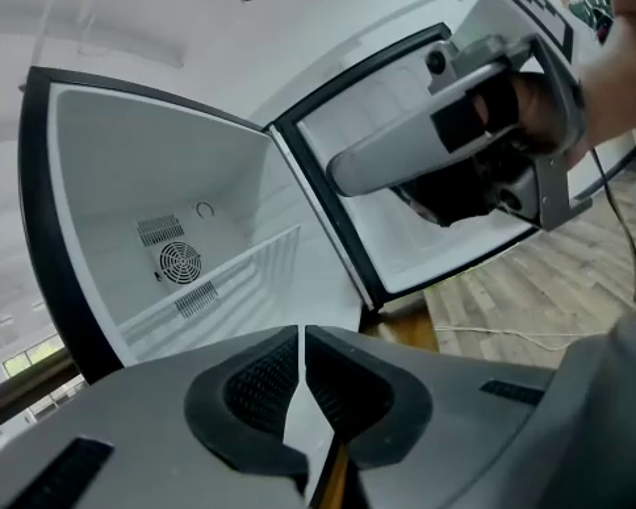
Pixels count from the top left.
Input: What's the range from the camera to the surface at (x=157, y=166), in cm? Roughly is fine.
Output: Approximately 24 centimetres.
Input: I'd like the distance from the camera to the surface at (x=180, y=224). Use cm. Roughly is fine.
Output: Close to 38 centimetres.
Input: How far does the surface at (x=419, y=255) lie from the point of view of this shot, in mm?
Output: The surface at (x=419, y=255) sits about 382 millimetres away.
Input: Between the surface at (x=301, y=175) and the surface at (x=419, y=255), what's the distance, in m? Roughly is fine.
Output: Roughly 0.29 metres.
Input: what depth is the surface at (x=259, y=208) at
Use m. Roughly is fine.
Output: It's about 0.45 metres away.
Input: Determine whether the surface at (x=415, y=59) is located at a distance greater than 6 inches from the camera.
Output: Yes.
